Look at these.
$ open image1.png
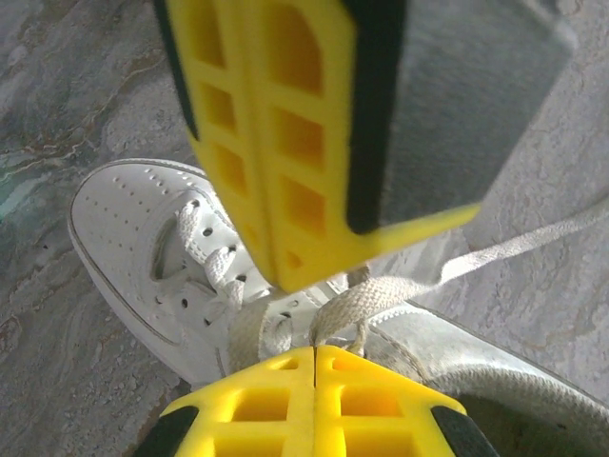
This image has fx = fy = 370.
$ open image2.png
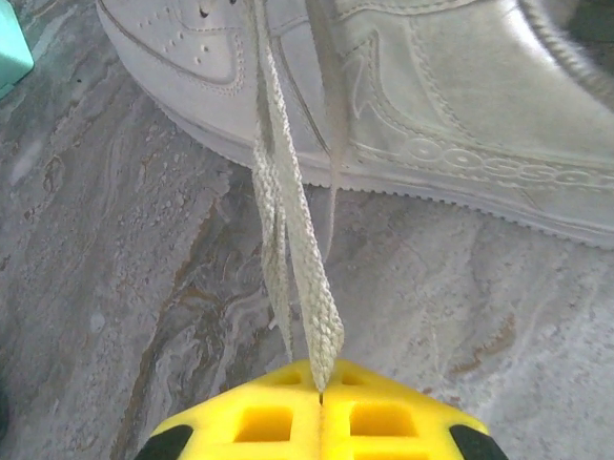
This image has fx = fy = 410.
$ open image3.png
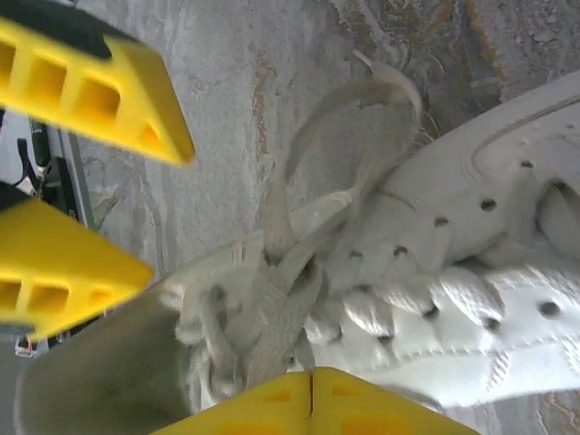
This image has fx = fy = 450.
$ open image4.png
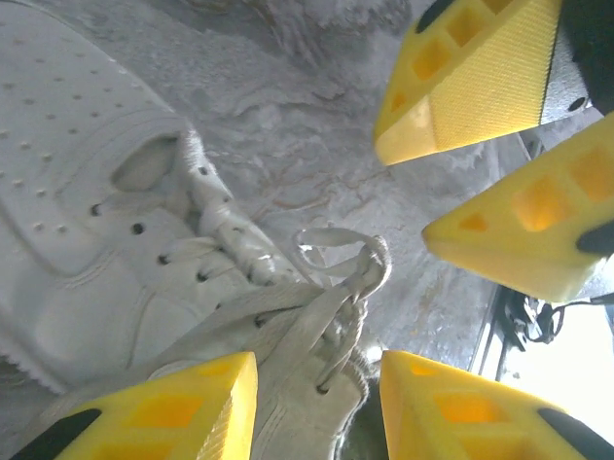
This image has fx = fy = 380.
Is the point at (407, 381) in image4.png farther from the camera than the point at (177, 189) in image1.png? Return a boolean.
false
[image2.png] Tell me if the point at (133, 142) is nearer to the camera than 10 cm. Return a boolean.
false
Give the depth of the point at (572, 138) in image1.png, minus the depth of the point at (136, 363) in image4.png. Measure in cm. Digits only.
7.1
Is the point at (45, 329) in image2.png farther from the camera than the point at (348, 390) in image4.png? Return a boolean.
true
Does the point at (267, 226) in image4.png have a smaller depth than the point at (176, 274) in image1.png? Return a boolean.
false
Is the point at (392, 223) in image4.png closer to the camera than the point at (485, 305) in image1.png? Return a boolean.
false
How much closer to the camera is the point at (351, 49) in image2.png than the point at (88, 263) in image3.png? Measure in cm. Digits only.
4.2
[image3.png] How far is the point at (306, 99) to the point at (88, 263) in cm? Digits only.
15.6
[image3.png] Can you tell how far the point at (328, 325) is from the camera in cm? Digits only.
11.3
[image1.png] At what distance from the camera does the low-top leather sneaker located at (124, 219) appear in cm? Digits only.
16.7
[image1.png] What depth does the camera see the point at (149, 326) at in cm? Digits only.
17.0
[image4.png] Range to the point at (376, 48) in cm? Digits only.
37.4
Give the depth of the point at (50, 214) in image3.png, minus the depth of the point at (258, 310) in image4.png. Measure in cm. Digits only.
5.2
